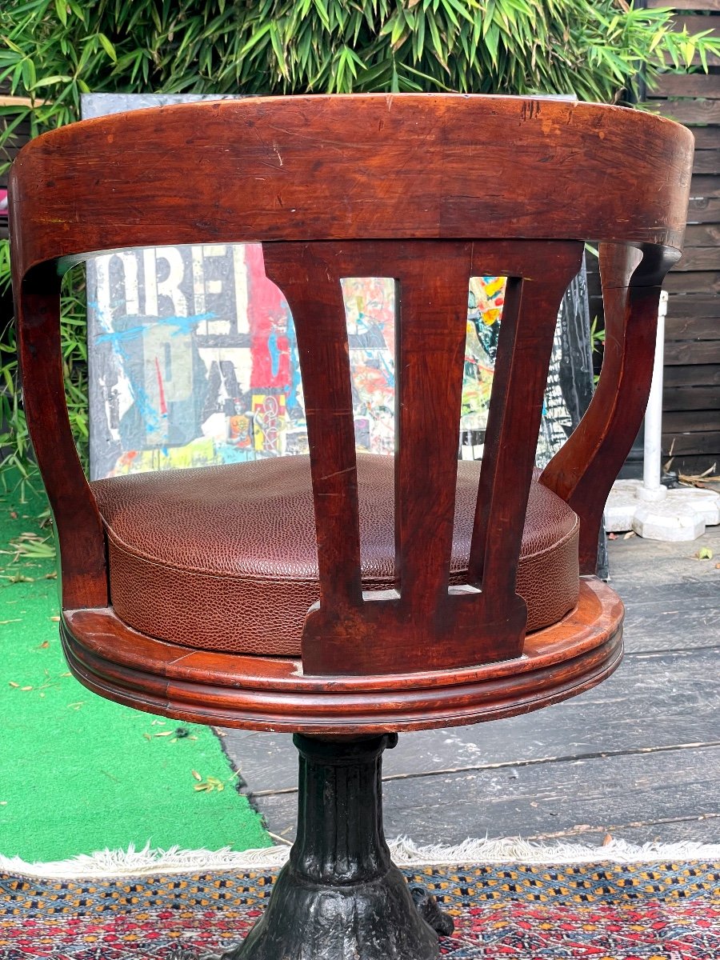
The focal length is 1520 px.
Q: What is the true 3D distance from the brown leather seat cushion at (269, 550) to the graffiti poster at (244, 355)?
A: 189.2 centimeters
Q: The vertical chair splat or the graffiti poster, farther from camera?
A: the graffiti poster
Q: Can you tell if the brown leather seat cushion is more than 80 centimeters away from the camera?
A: yep
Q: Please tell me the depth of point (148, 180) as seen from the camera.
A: 109.3 centimeters
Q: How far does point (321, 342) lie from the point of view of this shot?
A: 109.7 centimeters
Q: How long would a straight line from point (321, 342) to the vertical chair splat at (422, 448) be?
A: 11.1 centimeters
